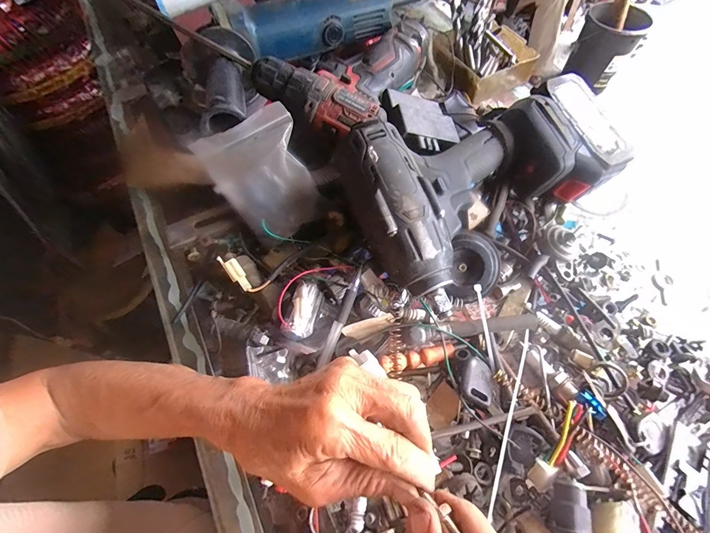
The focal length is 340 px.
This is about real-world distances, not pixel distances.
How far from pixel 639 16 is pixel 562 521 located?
2.60m

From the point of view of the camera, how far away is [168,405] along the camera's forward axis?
0.25m

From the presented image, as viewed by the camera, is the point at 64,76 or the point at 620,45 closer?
the point at 64,76

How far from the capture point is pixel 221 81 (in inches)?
13.10

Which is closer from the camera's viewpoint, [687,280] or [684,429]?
[684,429]

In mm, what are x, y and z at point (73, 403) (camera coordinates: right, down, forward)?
(-231, 112, 279)

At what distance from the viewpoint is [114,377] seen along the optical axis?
0.884 ft

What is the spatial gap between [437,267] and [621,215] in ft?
0.84

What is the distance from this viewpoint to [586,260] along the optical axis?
0.34 metres

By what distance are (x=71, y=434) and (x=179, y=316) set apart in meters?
0.12

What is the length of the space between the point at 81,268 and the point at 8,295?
6.63 inches

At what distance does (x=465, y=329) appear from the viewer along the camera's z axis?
29.2 centimetres

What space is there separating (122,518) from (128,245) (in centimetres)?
94.6

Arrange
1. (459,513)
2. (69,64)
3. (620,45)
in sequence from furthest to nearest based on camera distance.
1. (620,45)
2. (69,64)
3. (459,513)

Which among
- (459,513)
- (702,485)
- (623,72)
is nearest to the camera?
(459,513)

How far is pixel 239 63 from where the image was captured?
373 millimetres

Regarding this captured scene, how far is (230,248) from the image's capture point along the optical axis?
0.35 meters

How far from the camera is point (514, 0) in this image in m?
1.86

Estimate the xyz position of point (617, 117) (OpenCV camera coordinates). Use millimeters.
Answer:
(1526, -870, 1934)

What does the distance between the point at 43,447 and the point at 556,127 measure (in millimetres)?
526

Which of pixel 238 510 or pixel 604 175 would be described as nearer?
pixel 238 510

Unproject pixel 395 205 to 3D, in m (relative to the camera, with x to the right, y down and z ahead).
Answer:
(0.033, -0.049, 0.269)

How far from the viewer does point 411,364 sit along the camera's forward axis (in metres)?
0.29
